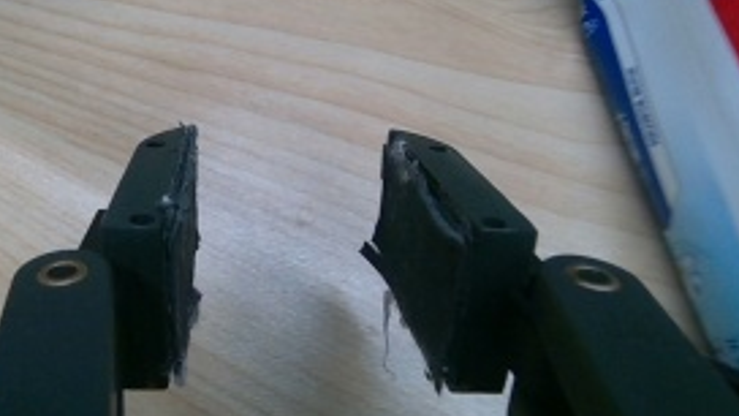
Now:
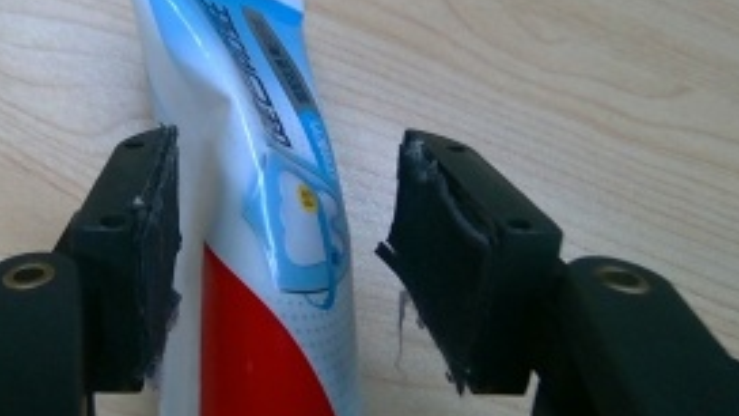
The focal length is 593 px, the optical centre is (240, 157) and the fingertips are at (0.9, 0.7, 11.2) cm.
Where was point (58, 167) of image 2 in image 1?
[481, 16]
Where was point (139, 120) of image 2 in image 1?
out of view
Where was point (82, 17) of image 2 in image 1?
out of view
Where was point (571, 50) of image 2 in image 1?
out of view
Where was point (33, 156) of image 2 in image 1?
[459, 8]
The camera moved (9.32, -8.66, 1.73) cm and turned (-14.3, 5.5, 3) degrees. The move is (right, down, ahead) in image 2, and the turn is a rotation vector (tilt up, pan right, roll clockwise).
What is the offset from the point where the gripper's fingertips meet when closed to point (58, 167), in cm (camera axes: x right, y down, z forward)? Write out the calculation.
Match in image 1: (481, 16)
Lens distortion: small
Without the rotation = (481, 16) rotated by (14.3, -5.5, -3) degrees = (425, -158)
Shift in x = 425 − 58 = 367 px
Pixels from centre = 425 − 240 = 185 px
Depth = (focal length × move right − pixels from centre × move ahead) / shift = (593 × 9.32 − 185 × 1.73) / 367 = (5526.76 − 320.05) / 367 = 5206.71 / 367 = 14.2 cm
Right of the camera = (x − centre x) × depth / focal length = (58 − 240) × 14.2 / 593 = -4.4 cm
Down from the camera = (y − centre y) × depth / focal length = (167 − 157) × 14.2 / 593 = 0.2 cm
Offset = (right, down, depth) − fingertips = (-4.4, 0.2, 14.2) − (0.9, 0.7, 11.2) = (-5.3, -0.5, 3.0) cm
Between the fingers? no
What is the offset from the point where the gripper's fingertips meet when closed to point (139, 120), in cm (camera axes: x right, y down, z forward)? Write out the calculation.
Match in image 1: out of view, so can't triangulate
Depth by eye ≈ 14.6 cm
Right of the camera = (x − centre x) × depth / focal length = (139 − 240) × 14.6 / 593 = -2.5 cm
Down from the camera = (y − centre y) × depth / focal length = (120 − 157) × 14.6 / 593 = -0.9 cm
Offset = (right, down, depth) − fingertips = (-2.5, -0.9, 14.6) − (0.9, 0.7, 11.2) = (-3.4, -1.6, 3.4) cm
Between the fingers? no
